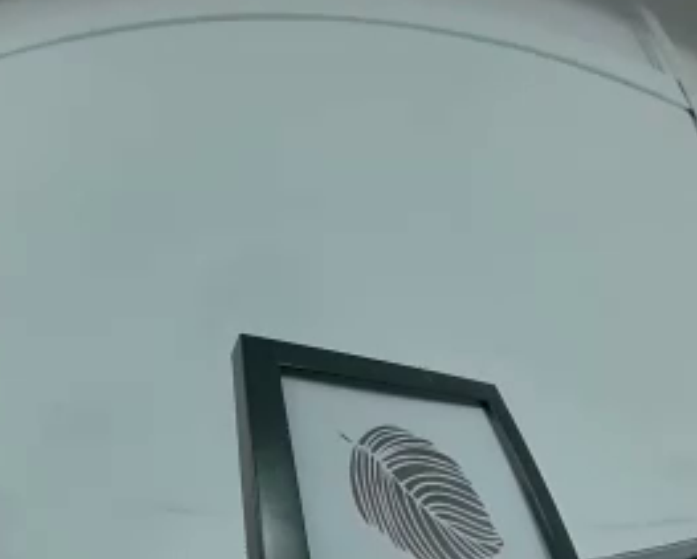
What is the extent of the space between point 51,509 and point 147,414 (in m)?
0.241

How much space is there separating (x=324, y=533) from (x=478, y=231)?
0.719 metres

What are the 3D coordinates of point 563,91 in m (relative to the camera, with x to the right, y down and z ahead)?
(0.533, -0.488, 0.981)

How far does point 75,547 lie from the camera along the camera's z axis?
0.446m

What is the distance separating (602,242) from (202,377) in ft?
2.694

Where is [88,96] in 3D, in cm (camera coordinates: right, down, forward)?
(-57.4, -46.3, 82.8)

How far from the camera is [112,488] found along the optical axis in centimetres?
49.8

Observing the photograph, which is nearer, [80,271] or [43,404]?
[43,404]

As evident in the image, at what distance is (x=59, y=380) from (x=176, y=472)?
0.887ft

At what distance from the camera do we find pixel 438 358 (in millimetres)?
654

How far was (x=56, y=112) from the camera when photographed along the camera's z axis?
2.642 ft

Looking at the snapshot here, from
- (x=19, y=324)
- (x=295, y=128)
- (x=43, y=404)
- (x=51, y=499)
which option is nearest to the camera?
(x=51, y=499)

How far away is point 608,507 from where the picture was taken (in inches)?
23.07

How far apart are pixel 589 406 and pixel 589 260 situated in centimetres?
28.9

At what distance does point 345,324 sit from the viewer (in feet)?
2.160

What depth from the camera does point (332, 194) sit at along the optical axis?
760 millimetres

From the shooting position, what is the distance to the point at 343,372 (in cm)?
16.1

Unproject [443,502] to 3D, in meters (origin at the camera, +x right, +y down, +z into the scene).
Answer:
(0.041, 0.086, 0.142)

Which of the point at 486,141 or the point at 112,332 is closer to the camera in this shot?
the point at 112,332

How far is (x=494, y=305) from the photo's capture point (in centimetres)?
70.7

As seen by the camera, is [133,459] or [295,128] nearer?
[133,459]

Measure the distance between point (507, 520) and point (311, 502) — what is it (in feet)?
0.302

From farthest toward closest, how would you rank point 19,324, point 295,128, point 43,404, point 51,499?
point 295,128 > point 19,324 > point 43,404 > point 51,499
